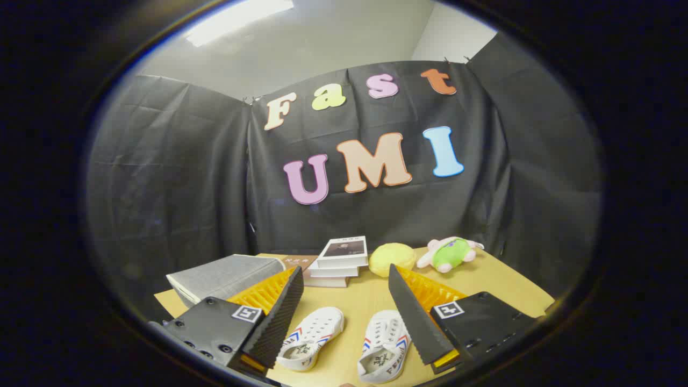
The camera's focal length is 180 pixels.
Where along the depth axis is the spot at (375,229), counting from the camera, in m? 0.997 m
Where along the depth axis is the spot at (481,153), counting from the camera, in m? 0.764 m
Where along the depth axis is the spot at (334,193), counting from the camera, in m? 1.055 m
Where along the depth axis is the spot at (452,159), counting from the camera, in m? 0.847 m
